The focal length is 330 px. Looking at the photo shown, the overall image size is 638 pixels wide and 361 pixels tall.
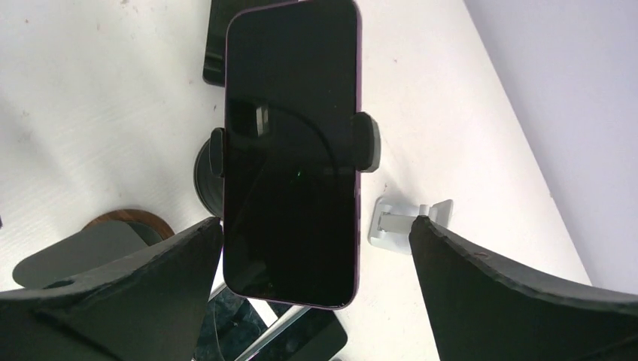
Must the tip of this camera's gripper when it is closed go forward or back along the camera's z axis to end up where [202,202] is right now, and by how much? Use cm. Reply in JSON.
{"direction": "forward", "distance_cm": 19.4}

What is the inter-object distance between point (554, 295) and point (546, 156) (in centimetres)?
61.1

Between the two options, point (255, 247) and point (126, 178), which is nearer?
point (255, 247)

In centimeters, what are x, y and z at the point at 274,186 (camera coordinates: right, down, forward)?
(-2.1, 0.1, 15.2)

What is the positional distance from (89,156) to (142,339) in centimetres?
29.4

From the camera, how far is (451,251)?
104mm

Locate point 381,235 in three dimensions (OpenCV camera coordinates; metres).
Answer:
(0.078, 0.065, 0.407)

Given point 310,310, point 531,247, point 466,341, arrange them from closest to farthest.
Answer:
point 466,341
point 310,310
point 531,247

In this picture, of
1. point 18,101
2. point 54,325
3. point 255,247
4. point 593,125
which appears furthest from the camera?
point 593,125

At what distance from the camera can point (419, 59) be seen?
470 mm

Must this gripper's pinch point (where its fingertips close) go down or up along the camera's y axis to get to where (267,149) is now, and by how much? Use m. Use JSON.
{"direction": "up", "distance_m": 0.034}

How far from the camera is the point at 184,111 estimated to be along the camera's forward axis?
0.343 m

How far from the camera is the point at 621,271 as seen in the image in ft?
1.842

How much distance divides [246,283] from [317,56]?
0.112 meters

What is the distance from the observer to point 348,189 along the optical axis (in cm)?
14.2

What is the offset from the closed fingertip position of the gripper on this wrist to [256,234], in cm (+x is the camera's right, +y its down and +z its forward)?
(-2.9, 0.6, 0.6)

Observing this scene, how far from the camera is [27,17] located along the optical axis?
0.294m

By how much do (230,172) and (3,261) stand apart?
273mm

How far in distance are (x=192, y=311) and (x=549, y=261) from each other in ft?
2.129

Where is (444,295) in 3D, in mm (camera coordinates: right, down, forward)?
(42, 38, 109)

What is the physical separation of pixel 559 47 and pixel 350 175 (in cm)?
49.9

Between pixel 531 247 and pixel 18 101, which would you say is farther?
pixel 531 247

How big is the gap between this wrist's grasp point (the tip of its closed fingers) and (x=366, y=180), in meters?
0.285

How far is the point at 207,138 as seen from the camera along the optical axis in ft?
1.152

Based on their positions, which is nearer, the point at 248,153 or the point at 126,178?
the point at 248,153

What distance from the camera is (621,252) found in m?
0.543

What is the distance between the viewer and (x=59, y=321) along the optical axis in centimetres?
5.6
